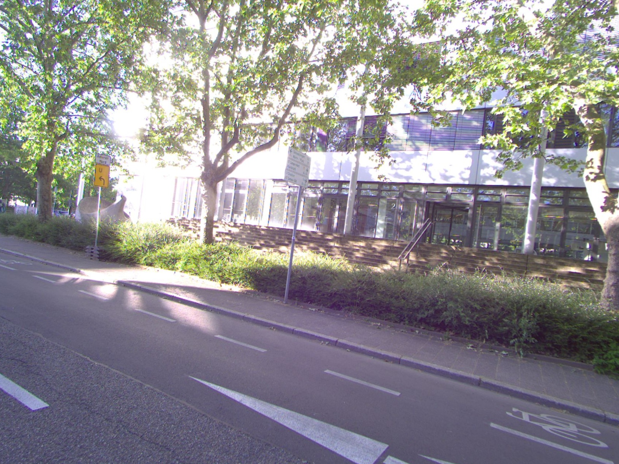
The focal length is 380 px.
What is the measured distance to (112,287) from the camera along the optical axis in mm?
8959

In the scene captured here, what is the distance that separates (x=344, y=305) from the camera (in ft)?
28.9

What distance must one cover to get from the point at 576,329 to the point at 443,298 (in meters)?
2.21

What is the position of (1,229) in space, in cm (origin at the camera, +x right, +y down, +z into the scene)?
(-1419, -11, 1680)

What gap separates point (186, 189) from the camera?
29.6 m

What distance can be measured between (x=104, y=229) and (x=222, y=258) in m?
5.43

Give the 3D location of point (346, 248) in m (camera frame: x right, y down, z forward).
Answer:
(1.60, 0.73, 16.87)

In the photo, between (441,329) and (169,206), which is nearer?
(441,329)

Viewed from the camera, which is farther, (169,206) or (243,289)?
(169,206)

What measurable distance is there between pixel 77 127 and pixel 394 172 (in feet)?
53.3

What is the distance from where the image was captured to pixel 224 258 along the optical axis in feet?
36.5

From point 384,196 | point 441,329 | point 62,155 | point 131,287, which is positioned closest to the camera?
point 441,329

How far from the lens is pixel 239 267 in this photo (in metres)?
10.3

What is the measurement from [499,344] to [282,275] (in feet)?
16.7

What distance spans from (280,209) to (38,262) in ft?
54.3

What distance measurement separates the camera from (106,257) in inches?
499

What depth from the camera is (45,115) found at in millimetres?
14480

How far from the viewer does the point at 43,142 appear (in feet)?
55.7

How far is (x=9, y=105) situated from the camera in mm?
16184

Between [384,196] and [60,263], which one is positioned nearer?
[60,263]

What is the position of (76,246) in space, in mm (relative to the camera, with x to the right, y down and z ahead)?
(-8927, 540, 14123)

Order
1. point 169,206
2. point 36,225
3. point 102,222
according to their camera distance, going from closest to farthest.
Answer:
point 102,222 < point 36,225 < point 169,206

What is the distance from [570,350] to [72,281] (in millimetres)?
10457
